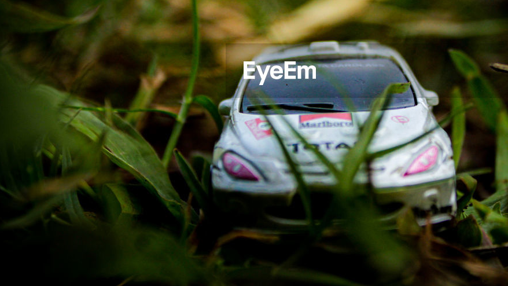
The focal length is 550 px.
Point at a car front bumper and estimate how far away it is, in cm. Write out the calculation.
Location: (323, 202)
Edge pixels: (220, 209), (456, 200)
Size in pixels = √((456 − 220)² + (209 − 200)²) = 236 px
True size ≈ 2.7 cm
Distance = focal length × true size / size in pixels = 550 × 2.7 / 236 = 6.3 cm
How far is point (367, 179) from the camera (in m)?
0.061
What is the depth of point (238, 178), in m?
0.063
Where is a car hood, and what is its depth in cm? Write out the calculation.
Location: (324, 132)
Edge pixels: (222, 138), (435, 124)
Size in pixels = √((435 − 222)² + (138 − 124)²) = 213 px
True size ≈ 2.6 cm
Distance = focal length × true size / size in pixels = 550 × 2.6 / 213 = 6.7 cm
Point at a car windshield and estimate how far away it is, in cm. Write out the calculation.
Location: (326, 87)
Edge pixels: (244, 91), (407, 81)
Size in pixels = √((407 − 244)² + (91 − 81)²) = 163 px
True size ≈ 2.4 cm
Distance = focal length × true size / size in pixels = 550 × 2.4 / 163 = 8.1 cm
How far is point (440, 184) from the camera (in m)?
0.063
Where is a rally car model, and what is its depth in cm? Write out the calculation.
Location: (331, 128)
Edge pixels: (220, 137), (447, 137)
Size in pixels = 447 − 220 = 227 px
True size ≈ 2.8 cm
Distance = focal length × true size / size in pixels = 550 × 2.8 / 227 = 6.8 cm
